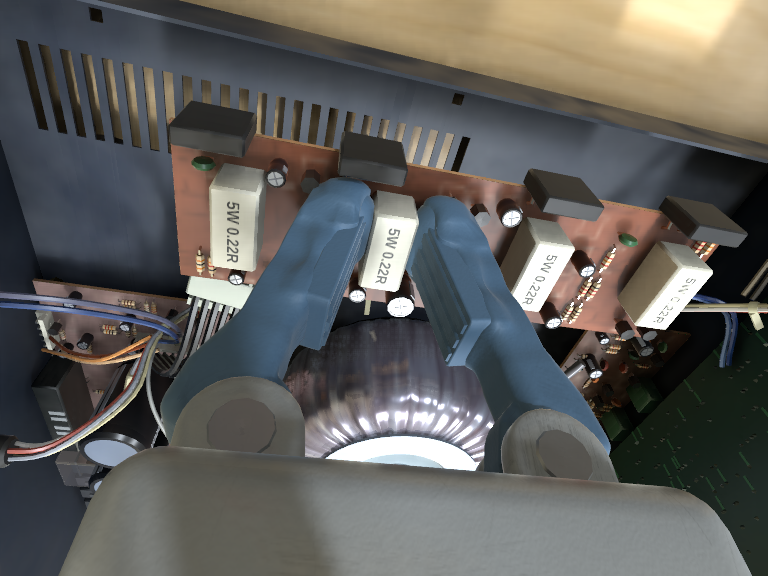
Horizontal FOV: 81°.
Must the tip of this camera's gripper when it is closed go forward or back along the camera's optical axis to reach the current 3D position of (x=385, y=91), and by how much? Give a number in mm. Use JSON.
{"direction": "forward", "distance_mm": 46}

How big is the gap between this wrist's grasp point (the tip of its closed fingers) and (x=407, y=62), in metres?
0.067

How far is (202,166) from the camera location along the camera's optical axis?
0.348 feet

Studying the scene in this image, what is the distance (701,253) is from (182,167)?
0.148 meters

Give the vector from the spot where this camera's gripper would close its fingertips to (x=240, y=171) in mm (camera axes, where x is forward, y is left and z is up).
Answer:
(-13, 36, 10)

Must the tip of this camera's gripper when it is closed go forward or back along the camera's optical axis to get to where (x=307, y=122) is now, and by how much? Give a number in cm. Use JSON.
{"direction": "forward", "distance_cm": 5.2}

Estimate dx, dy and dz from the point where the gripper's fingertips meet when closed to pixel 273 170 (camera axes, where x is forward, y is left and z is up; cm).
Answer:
(-1.5, 2.7, 1.0)

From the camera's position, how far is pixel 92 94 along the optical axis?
17.6 cm

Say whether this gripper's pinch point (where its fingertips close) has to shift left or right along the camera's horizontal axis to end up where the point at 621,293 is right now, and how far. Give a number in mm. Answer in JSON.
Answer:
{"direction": "right", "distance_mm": 74}

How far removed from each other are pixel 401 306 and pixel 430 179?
0.118 ft

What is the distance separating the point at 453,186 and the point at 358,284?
0.039 meters

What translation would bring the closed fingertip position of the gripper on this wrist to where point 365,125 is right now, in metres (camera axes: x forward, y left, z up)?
(0.066, 0.009, 0.050)

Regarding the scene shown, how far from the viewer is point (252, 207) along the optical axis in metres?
0.105

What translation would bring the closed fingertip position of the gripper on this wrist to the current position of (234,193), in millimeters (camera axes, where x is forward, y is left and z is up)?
(-19, 35, 4)

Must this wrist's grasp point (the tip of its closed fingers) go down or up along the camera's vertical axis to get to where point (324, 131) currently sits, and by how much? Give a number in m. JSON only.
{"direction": "up", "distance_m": 0.043}

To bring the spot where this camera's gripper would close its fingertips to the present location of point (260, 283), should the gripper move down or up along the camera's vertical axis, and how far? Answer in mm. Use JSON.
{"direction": "down", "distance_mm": 17}

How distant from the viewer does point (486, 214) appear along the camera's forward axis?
11.6 cm

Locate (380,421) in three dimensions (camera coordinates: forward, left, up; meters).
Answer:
(0.197, 0.002, -0.058)

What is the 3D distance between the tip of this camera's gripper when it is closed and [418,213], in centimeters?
1.1

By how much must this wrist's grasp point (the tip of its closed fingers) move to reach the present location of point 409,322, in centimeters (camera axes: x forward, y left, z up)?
(10.4, -1.2, -3.5)
